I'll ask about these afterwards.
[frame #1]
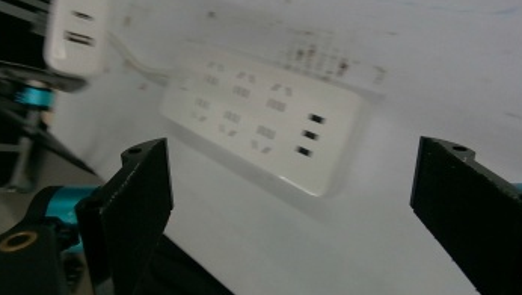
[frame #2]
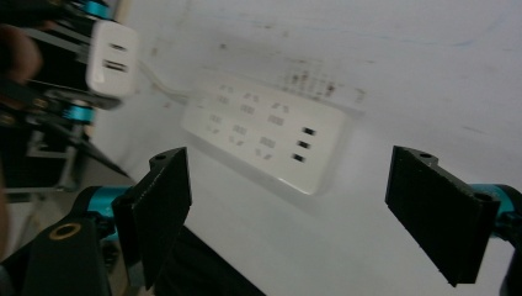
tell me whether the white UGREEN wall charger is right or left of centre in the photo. left
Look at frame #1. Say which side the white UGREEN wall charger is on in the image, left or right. left
